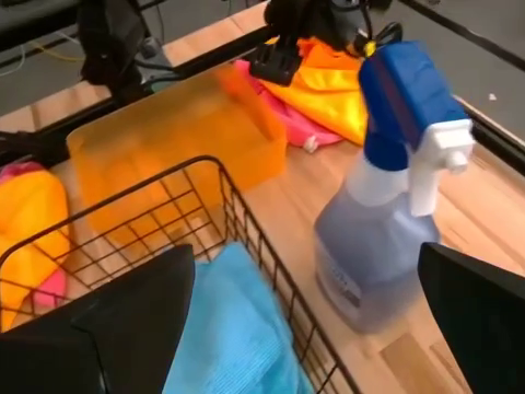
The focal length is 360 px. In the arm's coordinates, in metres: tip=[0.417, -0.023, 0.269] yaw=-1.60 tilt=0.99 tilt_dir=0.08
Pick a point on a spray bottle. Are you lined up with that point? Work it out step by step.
Spray bottle: at (381, 219)
Spot straight below the gripper: (334, 388)
Error right in the picture ≈ 0.044 m
Error up in the picture ≈ 0.089 m
Picture right, in the arm's axes = (cos(yaw), sin(yaw)) = (cos(-1.60), sin(-1.60)) = (-0.029, -1.000)
Picture up, in the arm's axes = (-sin(yaw), cos(yaw)) = (1.000, -0.029)
Move = error right * picture right + error up * picture up = 0.044 * (-0.029, -1.000) + 0.089 * (1.000, -0.029) = (0.088, -0.047) m
Goal = tip + move = (0.417, -0.023) + (0.088, -0.047) = (0.505, -0.070) m
Length of the move = sqrt(0.088^2 + (-0.047)^2) = 0.100 m
Lined up (within 0.02 m)? 0.100 >= 0.02, so no
